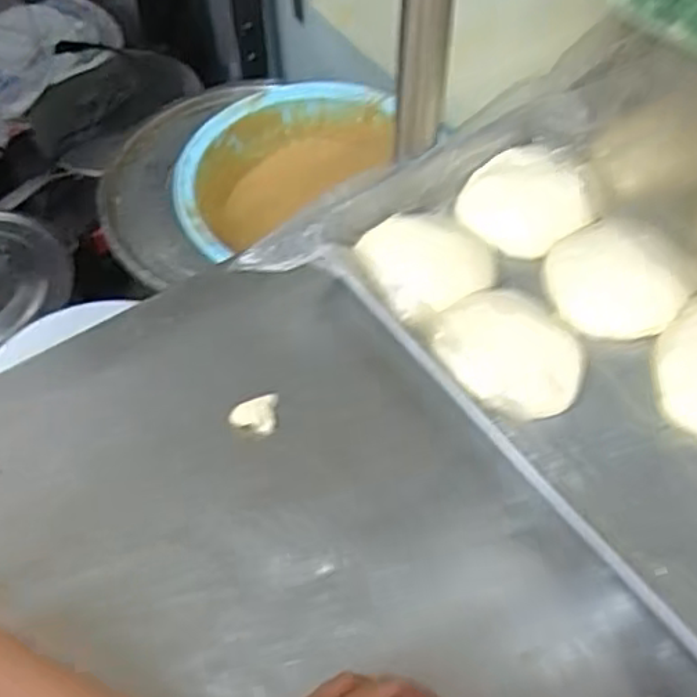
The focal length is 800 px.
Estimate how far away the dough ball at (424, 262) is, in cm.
61.6
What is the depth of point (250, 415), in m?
0.558
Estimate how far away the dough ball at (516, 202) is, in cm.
66.5
